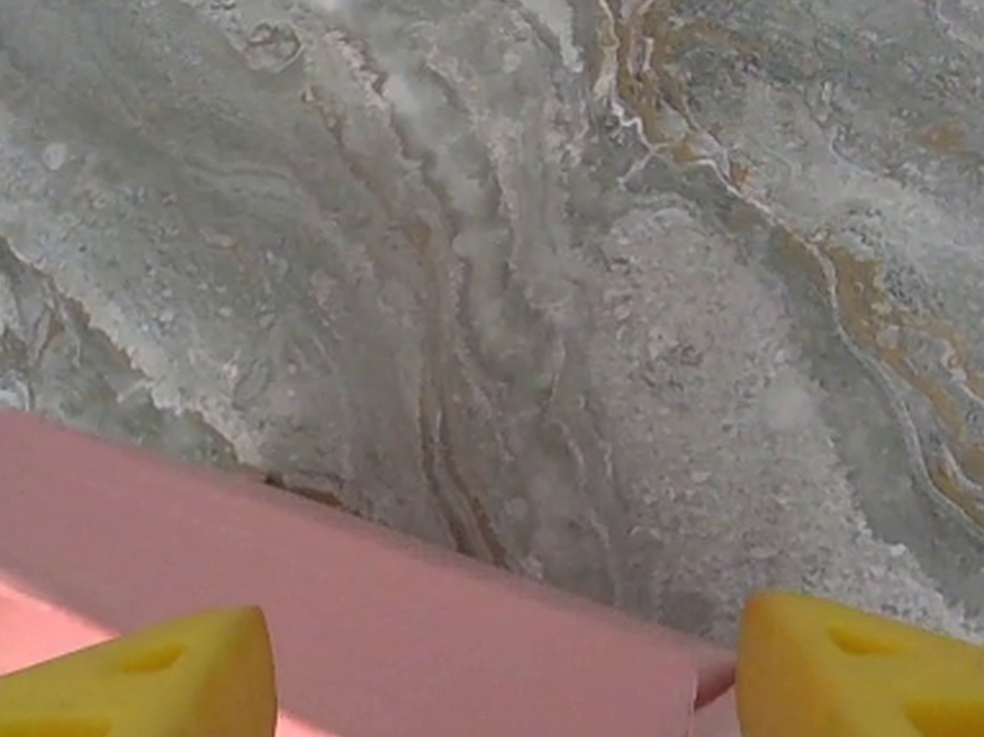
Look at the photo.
**Would a 0.5 in advance of the TCP along its approach vector fall short of the paper box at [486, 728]?**
Yep

**Is my end effector aligned on the paper box inside 2 in?**
Yep

